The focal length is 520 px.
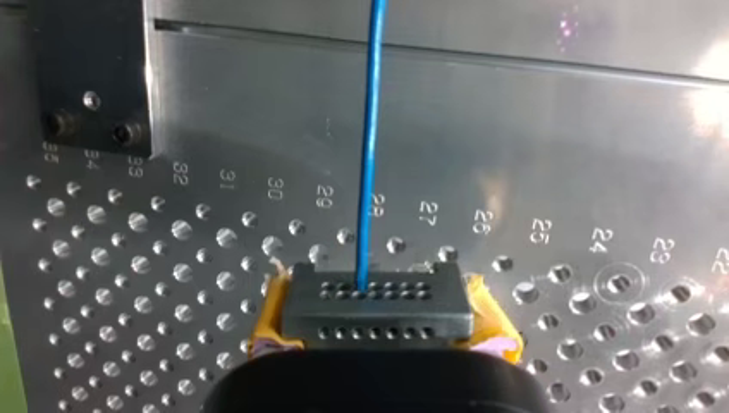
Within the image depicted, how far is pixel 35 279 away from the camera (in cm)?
24.3

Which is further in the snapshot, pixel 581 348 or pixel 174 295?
pixel 174 295

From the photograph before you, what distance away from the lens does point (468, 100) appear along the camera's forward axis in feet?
0.57

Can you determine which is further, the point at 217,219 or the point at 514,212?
the point at 217,219

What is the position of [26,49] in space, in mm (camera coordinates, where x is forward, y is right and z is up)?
(204, -134, 68)

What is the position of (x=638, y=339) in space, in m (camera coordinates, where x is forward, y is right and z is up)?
(0.189, 0.099, -0.043)

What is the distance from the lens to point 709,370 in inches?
7.34

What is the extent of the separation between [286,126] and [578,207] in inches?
4.23

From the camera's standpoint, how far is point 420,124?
0.18m

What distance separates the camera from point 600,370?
196 millimetres

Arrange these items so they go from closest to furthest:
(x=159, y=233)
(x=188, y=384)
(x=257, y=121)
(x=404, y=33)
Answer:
1. (x=404, y=33)
2. (x=257, y=121)
3. (x=159, y=233)
4. (x=188, y=384)

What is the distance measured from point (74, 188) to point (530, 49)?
0.628ft

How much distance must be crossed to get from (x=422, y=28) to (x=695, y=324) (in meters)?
0.14

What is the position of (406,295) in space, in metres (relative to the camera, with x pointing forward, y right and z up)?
(0.108, 0.008, -0.015)

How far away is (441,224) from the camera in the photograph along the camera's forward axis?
0.625ft

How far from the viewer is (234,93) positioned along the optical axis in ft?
0.63

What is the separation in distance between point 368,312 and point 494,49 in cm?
10.5

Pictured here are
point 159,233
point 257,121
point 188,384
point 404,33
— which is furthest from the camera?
point 188,384

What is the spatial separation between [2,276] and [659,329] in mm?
285

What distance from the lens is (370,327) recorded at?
0.10m

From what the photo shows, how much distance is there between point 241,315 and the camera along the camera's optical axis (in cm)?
22.4

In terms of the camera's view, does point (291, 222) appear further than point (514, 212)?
Yes

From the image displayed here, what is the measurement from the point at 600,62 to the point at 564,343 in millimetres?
101
